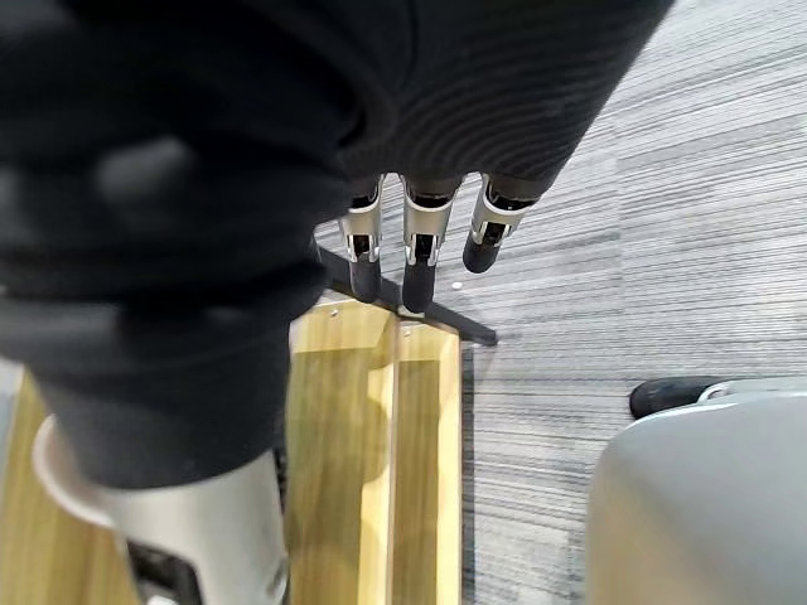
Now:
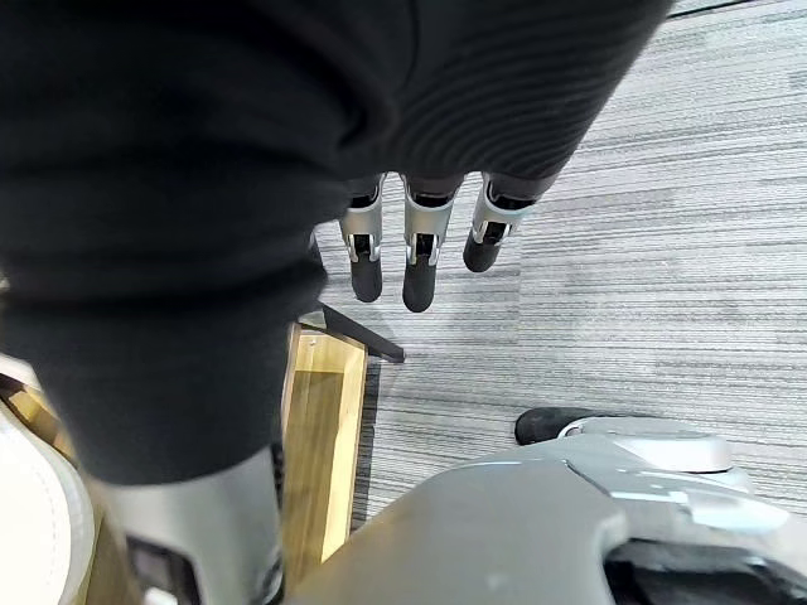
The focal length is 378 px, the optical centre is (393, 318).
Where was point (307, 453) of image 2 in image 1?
[412, 437]
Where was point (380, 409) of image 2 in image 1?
[477, 392]
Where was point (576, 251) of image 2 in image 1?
[686, 202]
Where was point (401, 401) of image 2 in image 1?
[498, 383]
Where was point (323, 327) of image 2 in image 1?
[421, 316]
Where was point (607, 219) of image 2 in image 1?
[720, 162]
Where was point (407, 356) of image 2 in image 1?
[500, 337]
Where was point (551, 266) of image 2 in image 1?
[657, 223]
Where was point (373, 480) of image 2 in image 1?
[478, 463]
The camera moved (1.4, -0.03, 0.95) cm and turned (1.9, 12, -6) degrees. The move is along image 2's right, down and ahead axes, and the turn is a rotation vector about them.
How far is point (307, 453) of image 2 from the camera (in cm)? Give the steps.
Match in image 1: (412, 437)
Lens distortion: small
With the camera's turn undone = (412, 437) rotated by (-1.9, -12, 6) degrees = (319, 450)
Disparity in x = 319 - 307 = 12 px
Pixels from centre = 319 - 393 = -74 px
Depth = (focal length * move right - pixels from centre * move ahead) / disparity = (378 * 1.4 - (-74) * 0.95) / 12 = (529.2 - (-70.3)) / 12 = 599.5 / 12 = 50.0 cm
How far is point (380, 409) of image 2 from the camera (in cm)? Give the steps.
Match in image 1: (477, 392)
Lens distortion: small
With the camera's turn undone = (477, 392) rotated by (-1.9, -12, 6) degrees = (388, 408)
Disparity in x = 388 - 380 = 8 px, too small to triangulate
Depth ~ 58.7 cm
